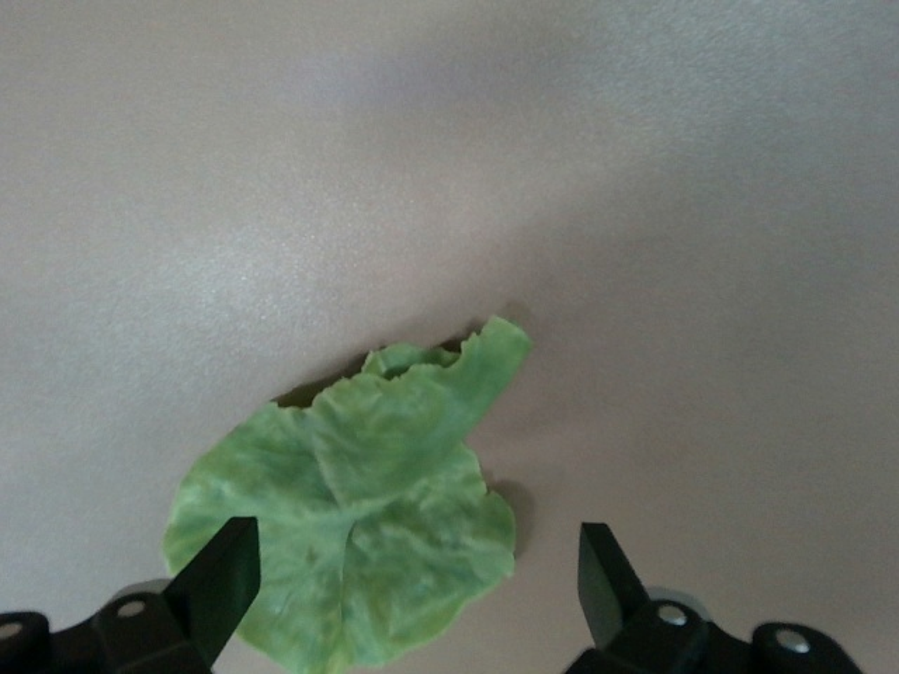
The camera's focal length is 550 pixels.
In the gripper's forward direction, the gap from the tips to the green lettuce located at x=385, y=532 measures 0.021 meters.
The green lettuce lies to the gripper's left.
